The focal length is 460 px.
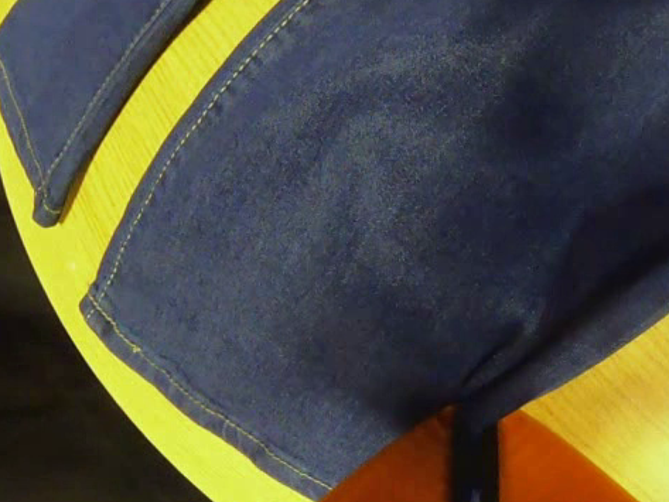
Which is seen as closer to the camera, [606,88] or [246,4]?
[606,88]

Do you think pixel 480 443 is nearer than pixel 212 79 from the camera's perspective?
Yes

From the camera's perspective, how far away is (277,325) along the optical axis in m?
0.158

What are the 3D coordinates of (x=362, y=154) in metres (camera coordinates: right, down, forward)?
(0.008, -0.034, 0.139)

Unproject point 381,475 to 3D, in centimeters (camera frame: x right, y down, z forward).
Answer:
(0.7, 6.3, 10.0)

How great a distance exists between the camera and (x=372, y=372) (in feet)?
0.477

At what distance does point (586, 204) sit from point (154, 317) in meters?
0.172

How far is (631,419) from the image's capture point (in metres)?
0.116

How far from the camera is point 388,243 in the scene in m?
0.139

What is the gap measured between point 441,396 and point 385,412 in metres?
0.021

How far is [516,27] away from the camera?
11.3 centimetres

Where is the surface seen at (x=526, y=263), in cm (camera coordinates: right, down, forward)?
(5.6, 0.5, 12.3)

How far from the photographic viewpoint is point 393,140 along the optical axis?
5.28 inches

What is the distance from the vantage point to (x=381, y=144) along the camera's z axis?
0.136 metres

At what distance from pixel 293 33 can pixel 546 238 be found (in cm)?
11.8

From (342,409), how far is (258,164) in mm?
100

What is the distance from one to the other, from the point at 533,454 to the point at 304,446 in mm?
91

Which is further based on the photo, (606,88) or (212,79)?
(212,79)

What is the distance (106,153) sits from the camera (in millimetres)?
198

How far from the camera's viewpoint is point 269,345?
0.528 ft
